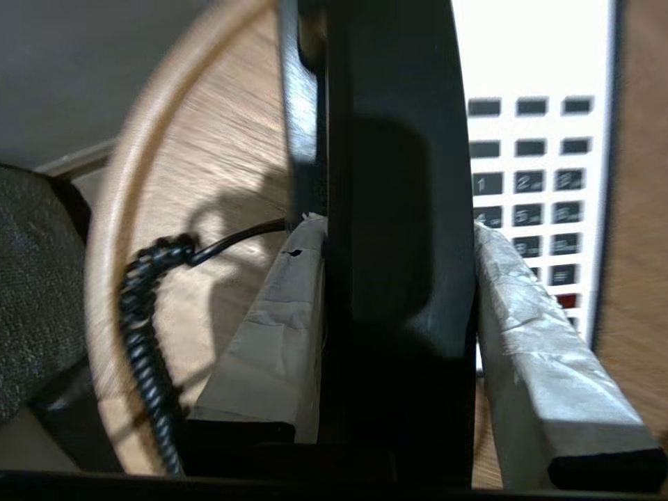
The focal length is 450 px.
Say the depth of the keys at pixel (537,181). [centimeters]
20.9 centimeters or so.
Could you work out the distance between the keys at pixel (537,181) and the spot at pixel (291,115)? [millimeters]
Best guess: 120 millimeters.
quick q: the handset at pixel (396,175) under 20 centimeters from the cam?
yes
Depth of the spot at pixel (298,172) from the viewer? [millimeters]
It's about 169 millimeters away.
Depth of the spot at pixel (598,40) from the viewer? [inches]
Looks like 7.9 inches.
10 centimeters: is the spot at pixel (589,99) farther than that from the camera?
yes
